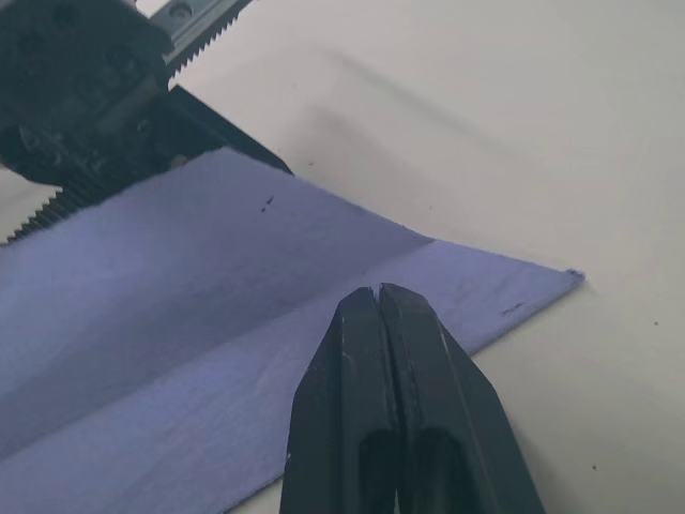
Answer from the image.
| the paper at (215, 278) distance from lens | 10.9 centimeters |
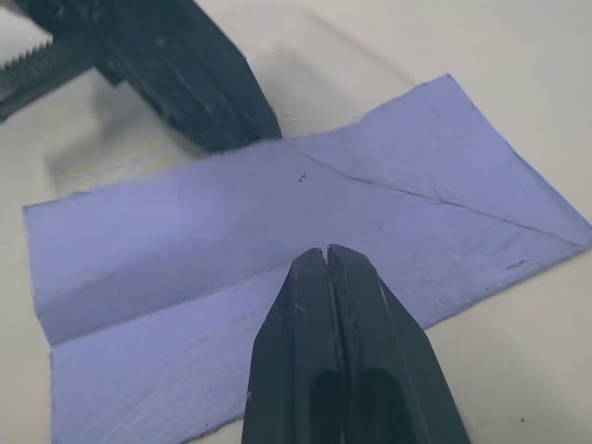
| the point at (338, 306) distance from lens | 6.9 centimeters |
